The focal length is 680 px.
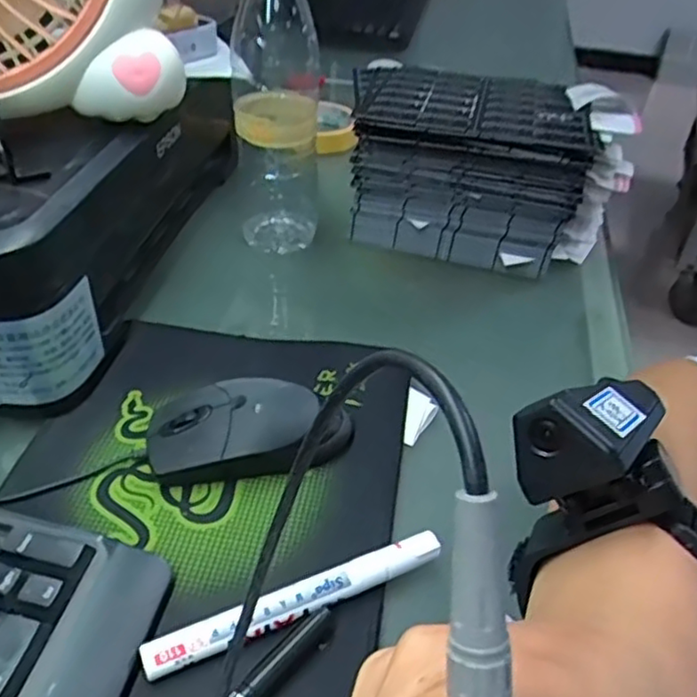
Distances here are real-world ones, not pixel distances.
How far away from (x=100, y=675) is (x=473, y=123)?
422 mm

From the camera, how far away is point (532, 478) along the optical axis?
0.704 feet

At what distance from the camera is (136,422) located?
15.87 inches

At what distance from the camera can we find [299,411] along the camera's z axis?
1.239 ft

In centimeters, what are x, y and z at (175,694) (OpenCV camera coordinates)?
(-7.3, 14.5, 28.4)

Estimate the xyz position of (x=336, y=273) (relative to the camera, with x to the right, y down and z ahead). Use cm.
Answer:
(-1.0, -6.5, 58.7)

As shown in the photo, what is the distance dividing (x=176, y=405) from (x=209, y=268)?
23.3cm

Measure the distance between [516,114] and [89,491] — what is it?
1.331 ft

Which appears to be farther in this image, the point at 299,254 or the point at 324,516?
the point at 299,254

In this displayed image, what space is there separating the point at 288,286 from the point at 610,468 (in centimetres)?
42.7

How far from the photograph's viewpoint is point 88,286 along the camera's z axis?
1.294 ft

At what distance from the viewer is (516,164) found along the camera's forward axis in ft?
1.641

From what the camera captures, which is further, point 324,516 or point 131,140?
point 131,140

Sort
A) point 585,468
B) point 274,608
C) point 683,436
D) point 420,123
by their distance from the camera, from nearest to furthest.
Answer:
point 585,468
point 274,608
point 683,436
point 420,123

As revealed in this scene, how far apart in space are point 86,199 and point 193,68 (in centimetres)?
21.7

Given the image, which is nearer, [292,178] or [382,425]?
[382,425]

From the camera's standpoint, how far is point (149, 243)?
51.0 cm

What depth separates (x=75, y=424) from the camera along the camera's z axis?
0.397 m

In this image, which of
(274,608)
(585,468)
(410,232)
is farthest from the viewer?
(410,232)

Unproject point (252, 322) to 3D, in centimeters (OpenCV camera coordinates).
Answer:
(-8.8, -2.4, 62.5)

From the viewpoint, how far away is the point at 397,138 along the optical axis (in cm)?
50.3

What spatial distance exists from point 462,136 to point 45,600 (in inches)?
15.35

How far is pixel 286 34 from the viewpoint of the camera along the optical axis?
463 millimetres
